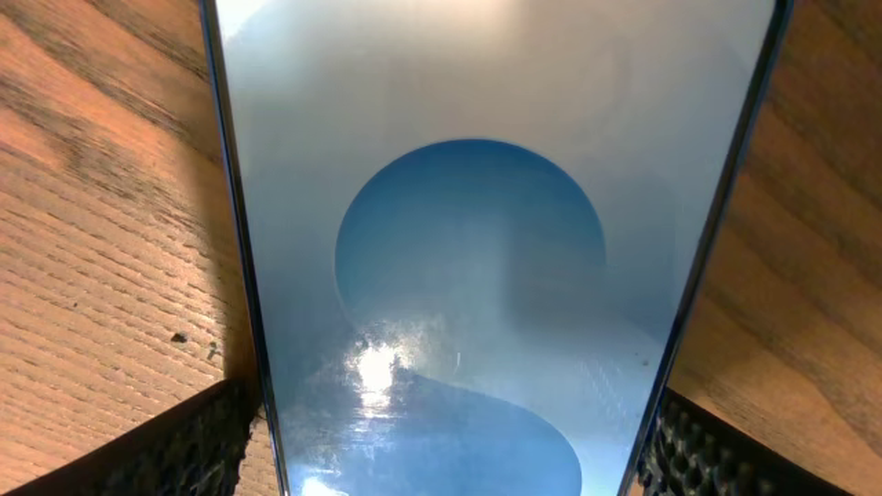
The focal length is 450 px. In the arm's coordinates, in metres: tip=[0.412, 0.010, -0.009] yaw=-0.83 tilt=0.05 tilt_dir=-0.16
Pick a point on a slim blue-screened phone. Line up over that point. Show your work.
Slim blue-screened phone: at (469, 207)
Where the gripper would land: (439, 406)
Offset right in the image: about 0.004 m
Offset up in the image: about 0.046 m
Image right, in the arm's axes = (cos(yaw), sin(yaw)) = (cos(-0.83), sin(-0.83)) = (0.675, -0.738)
Image up, in the arm's axes = (-sin(yaw), cos(yaw)) = (0.738, 0.675)
Move = offset right * image right + offset up * image up = 0.004 * (0.675, -0.738) + 0.046 * (0.738, 0.675) = (0.037, 0.028) m
Target = tip + move = (0.412, 0.010) + (0.037, 0.028) = (0.449, 0.038) m
Length of the move = sqrt(0.037^2 + 0.028^2) = 0.046 m
Lined up before moving (within 0.02 m)? 0.046 >= 0.02, so no
